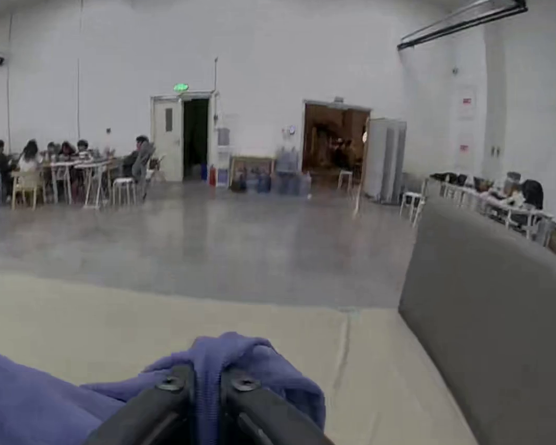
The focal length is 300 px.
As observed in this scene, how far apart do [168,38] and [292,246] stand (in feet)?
18.710

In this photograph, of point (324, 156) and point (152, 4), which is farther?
point (324, 156)

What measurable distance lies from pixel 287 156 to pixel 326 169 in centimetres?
172.0

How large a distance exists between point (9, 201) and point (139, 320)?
5.608 m

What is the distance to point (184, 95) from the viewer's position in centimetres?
620.5

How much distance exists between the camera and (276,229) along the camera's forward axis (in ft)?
13.652

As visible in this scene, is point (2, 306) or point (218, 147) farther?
point (218, 147)

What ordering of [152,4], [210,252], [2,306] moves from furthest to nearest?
1. [152,4]
2. [210,252]
3. [2,306]

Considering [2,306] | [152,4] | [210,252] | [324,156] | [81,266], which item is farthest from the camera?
[324,156]

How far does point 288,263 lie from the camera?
3.065m

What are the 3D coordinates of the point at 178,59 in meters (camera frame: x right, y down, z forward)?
(-2.091, -3.817, 5.953)

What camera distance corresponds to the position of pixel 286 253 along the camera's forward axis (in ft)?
10.903

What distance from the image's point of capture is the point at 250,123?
21.618 ft

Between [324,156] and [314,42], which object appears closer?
[314,42]

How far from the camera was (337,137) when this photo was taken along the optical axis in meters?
7.587

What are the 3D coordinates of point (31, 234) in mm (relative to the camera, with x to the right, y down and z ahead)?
(-3121, 119, 2880)

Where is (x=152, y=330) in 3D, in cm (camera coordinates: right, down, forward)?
(-43.8, 39.0, 94.3)

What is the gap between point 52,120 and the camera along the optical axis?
18.981ft

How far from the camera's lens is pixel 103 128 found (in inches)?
240.03

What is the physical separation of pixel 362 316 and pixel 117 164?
4.956m

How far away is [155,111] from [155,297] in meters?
6.339

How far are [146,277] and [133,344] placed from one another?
165.1cm

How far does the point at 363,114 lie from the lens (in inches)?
285.34
